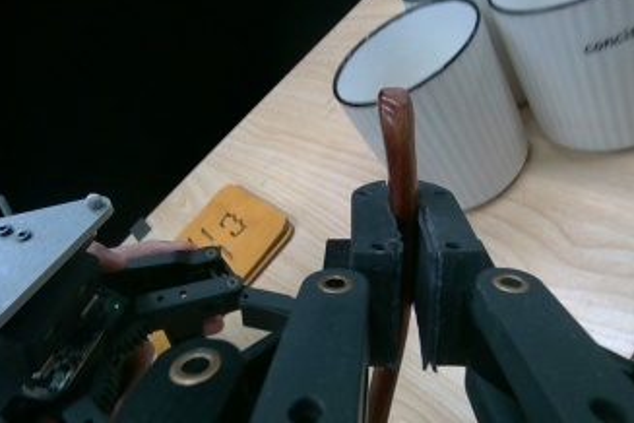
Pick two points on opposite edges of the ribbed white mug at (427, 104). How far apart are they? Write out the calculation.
True size ≈ 12.2 cm
Opposite edges: (392, 17), (468, 206)
Apparent size = √((468 - 392)² + (206 - 17)²) = 204 px
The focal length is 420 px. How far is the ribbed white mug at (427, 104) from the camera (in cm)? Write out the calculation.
Depth = focal length × true size / apparent size = 420 × 12.2 / 204 = 25.1 cm
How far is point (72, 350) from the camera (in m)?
0.17
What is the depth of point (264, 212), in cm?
35.9
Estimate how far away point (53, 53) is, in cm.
97.2
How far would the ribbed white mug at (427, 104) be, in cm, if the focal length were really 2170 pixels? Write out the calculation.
Depth = focal length × true size / apparent size = 2170 × 12.2 / 204 = 129.8 cm
